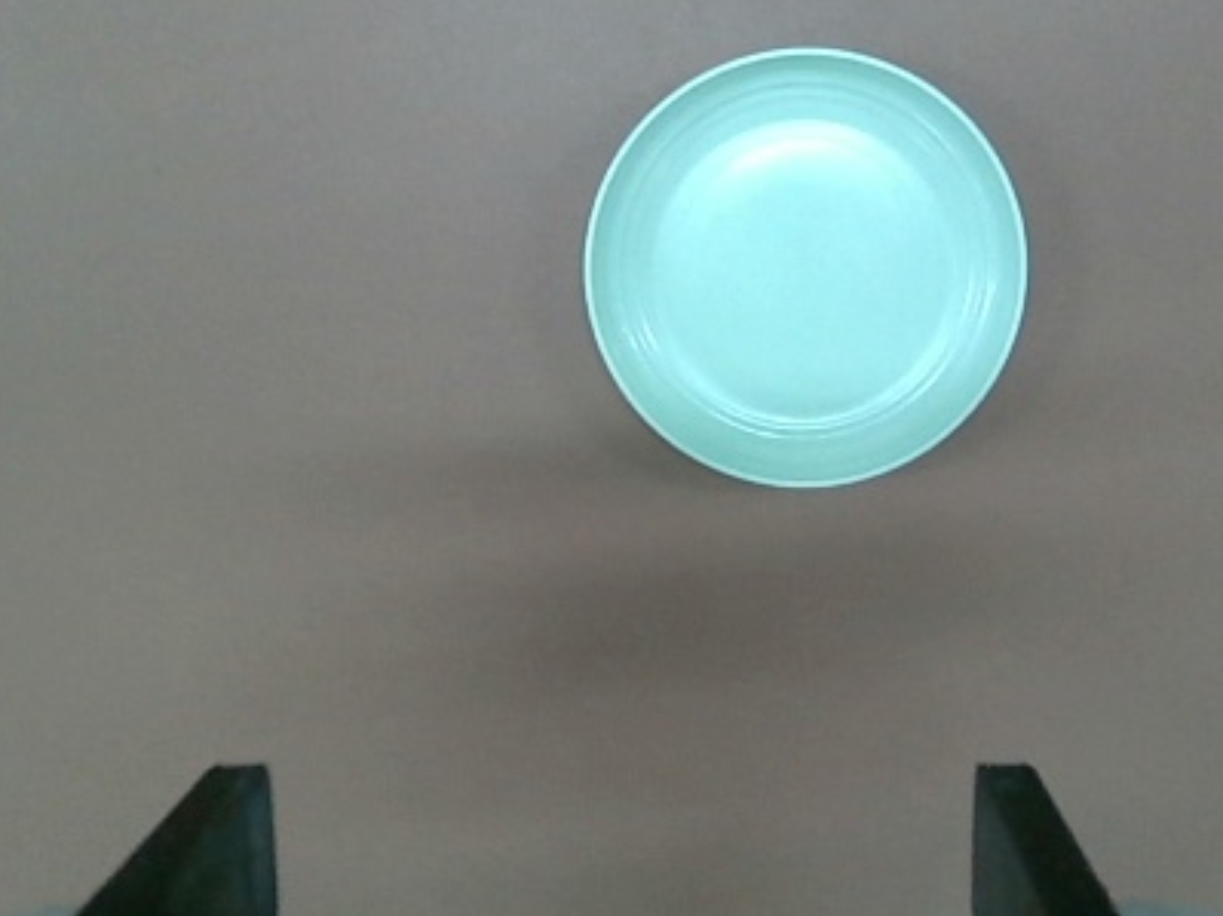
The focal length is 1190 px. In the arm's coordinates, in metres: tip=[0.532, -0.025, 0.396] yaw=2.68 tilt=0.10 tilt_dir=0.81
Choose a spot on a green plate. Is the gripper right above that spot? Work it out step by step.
Green plate: at (804, 249)
Spot straight below the gripper: (703, 322)
Error right in the picture ≈ 0.047 m
Error up in the picture ≈ 0.033 m
Picture right, in the arm's axes = (cos(yaw), sin(yaw)) = (cos(2.68), sin(2.68)) = (-0.895, 0.445)
Picture up, in the arm's axes = (-sin(yaw), cos(yaw)) = (-0.445, -0.895)
Move = error right × picture right + error up × picture up = 0.047 × (-0.895, 0.445) + 0.033 × (-0.445, -0.895) = (-0.057, -0.009) m
New position = tip + move = (0.532, -0.025) + (-0.057, -0.009) = (0.475, -0.034) m
Distance to move = √((-0.057)² + (-0.009)²) = 0.058 m
Lined up (within 0.02 m)? 0.058 ≥ 0.02, so no
